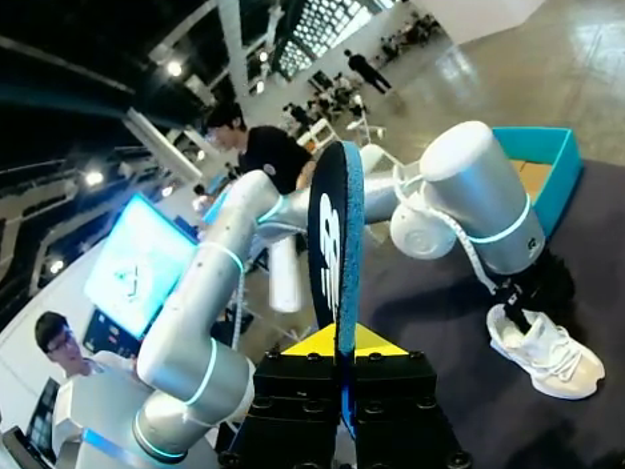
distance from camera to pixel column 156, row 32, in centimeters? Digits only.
367
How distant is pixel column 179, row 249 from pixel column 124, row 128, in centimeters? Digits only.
538
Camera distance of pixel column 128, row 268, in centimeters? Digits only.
183
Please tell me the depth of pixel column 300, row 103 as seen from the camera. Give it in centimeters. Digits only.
690
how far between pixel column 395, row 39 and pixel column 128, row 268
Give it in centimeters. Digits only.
752
